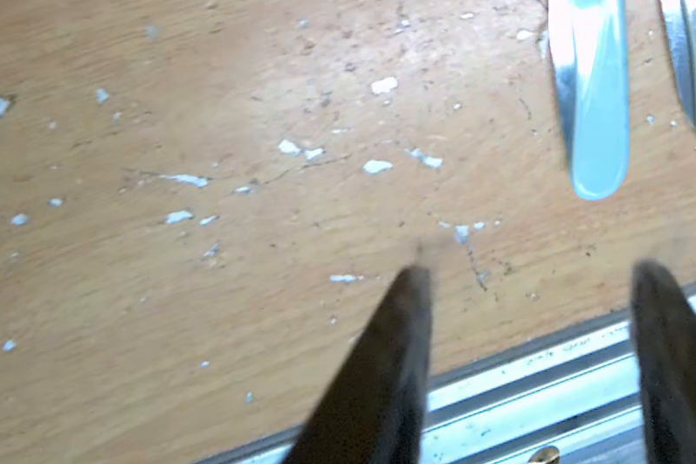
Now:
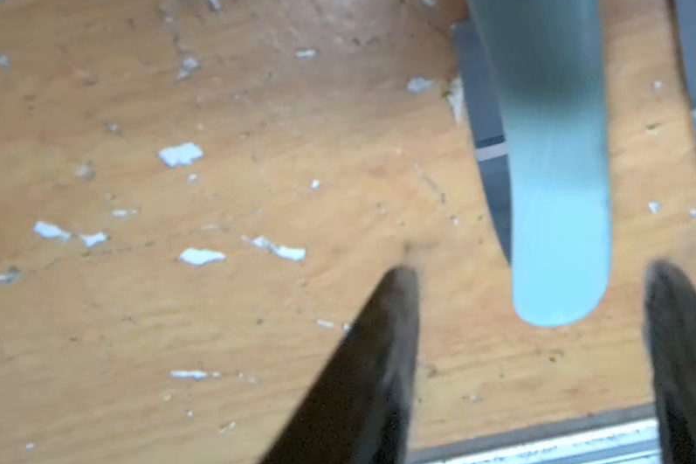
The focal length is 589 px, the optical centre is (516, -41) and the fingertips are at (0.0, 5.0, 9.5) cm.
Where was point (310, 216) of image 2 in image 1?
[450, 131]
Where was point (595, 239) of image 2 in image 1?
[620, 129]
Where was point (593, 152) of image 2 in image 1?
[621, 67]
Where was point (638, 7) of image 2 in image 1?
out of view
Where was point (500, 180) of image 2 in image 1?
[569, 88]
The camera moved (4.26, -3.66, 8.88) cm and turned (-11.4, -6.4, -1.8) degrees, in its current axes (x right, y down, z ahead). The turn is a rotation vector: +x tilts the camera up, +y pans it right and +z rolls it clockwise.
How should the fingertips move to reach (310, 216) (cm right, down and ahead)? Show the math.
Same point in image 1: (450, 131)
Lens distortion: small
Corrected for the turn = (450, 131) rotated by (11.4, 6.4, 1.8) degrees = (514, 7)
Parallax in y = 7 - 216 = -209 px
Pixels from centre = 7 - (-41) = 48 px
Depth = (focal length × move down - pixels from centre × move ahead) / parallax = (589 × (-3.66) - 48 × 8.88) / (-209) = (-2155.74 - 426.24) / (-209) = -2581.98 / (-209) = 12.4 cm
Right of the camera ≈ -4.4 cm
Down from the camera ≈ 5.1 cm
Offset = (right, down, depth) - fingertips = (-4.4, 5.1, 12.4) - (0.0, 5.0, 9.5) = (-4.4, 0.1, 2.9) cm
Would closing now pinch that exact spot? no
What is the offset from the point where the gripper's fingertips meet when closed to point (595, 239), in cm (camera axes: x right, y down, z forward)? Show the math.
Same point in image 1: (620, 129)
Lens distortion: small
Corrected for the turn = (620, 129) rotated by (11.4, 6.4, 1.8) degrees = (681, 14)
Parallax in y = 14 - 239 = -225 px
Pixels from centre = 14 - (-41) = 55 px
Depth = (focal length × move down - pixels from centre × move ahead) / parallax = (589 × (-3.66) - 55 × 8.88) / (-225) = (-2155.74 - 488.4) / (-225) = -2644.14 / (-225) = 11.8 cm
Right of the camera ≈ 1.6 cm
Down from the camera ≈ 5.3 cm
Offset = (right, down, depth) - fingertips = (1.6, 5.3, 11.8) - (0.0, 5.0, 9.5) = (1.6, 0.3, 2.3) cm
Would closing now pinch that exact spot? no
